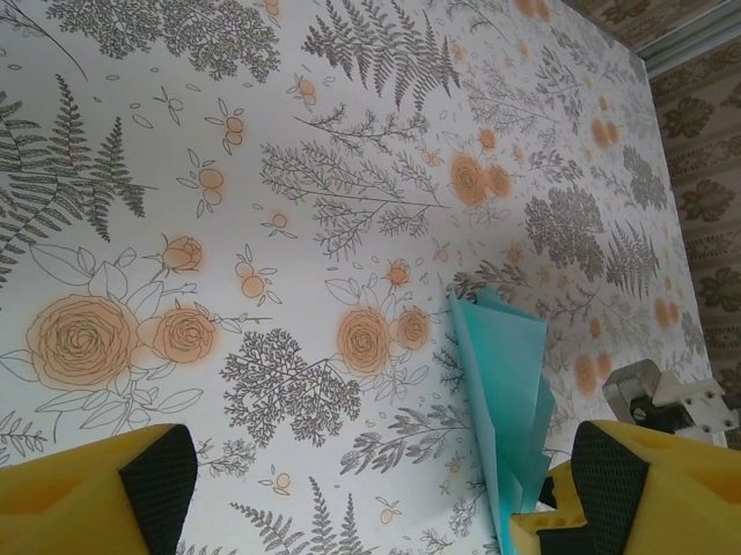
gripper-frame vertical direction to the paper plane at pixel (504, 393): down
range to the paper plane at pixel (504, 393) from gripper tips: 240 mm
